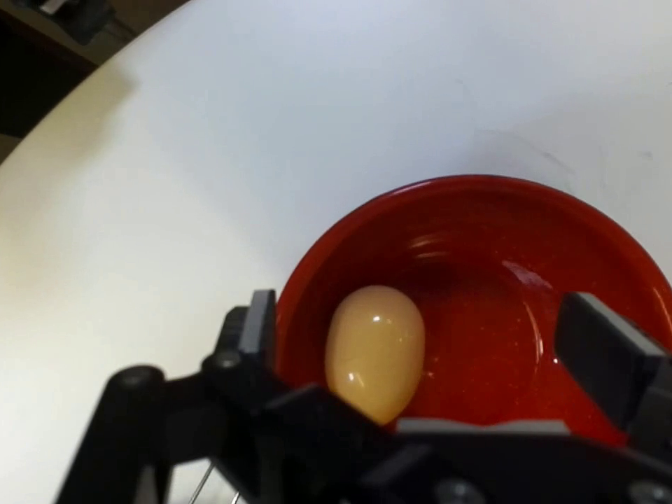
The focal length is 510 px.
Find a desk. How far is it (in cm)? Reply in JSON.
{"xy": [122, 231], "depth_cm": 27.6}
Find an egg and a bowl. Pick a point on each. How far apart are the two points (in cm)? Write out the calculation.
Egg: pixel (374, 353), depth ≈ 24.0 cm
Bowl: pixel (478, 335), depth ≈ 26.3 cm
Gap in the image plane ≈ 5.6 cm
Depth gap = 26.3 − 24.0 = 2.3 cm
Distance = √(gap in the image plane² + depth gap²) = √(5.6² + 2.3²) = 6.1 cm
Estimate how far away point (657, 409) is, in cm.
9.3
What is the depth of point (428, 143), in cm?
25.9
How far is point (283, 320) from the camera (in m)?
0.216
